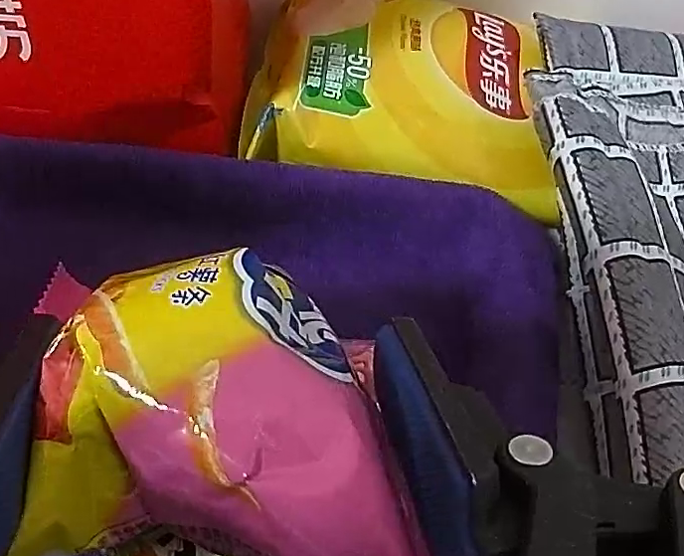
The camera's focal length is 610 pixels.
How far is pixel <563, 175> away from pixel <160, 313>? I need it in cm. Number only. 15.7
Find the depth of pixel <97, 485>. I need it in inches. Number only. 3.5
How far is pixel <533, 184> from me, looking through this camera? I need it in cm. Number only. 24.2
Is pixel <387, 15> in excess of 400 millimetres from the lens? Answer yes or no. no
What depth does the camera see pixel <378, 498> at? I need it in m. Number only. 0.089
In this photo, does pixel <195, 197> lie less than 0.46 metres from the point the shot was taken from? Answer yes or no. yes
